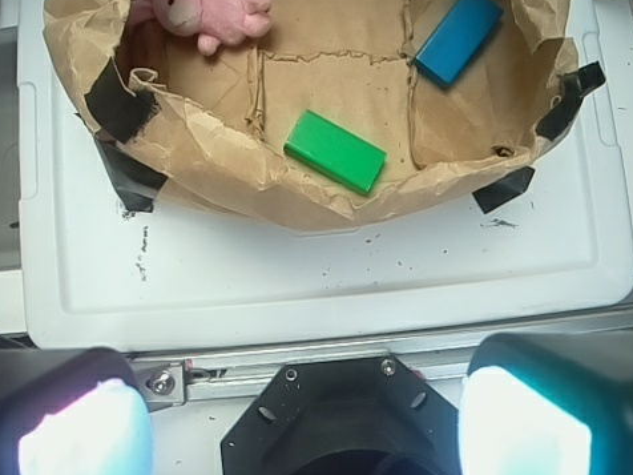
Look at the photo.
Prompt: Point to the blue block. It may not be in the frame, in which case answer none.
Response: x=459, y=37

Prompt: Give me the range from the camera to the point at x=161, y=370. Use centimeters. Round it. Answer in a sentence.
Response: From the viewpoint of this photo, the point at x=161, y=370 is 28 cm away.

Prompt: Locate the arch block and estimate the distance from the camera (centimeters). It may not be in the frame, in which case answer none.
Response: none

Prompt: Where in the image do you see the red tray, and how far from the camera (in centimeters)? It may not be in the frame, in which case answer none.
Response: none

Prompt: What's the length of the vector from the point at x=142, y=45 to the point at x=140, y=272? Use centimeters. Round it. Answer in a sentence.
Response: The estimated distance from the point at x=140, y=272 to the point at x=142, y=45 is 15 cm.

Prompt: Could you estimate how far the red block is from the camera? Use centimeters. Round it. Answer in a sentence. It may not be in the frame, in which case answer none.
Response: none

